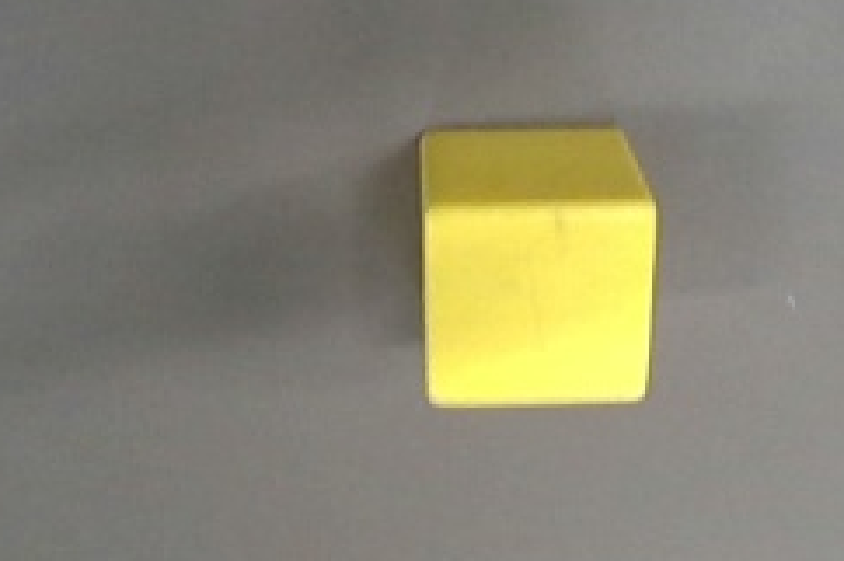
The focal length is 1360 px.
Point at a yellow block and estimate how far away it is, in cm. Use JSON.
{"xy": [535, 210], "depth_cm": 28.7}
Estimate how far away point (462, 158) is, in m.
0.312
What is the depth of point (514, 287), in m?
0.291
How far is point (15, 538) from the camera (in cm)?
36.4
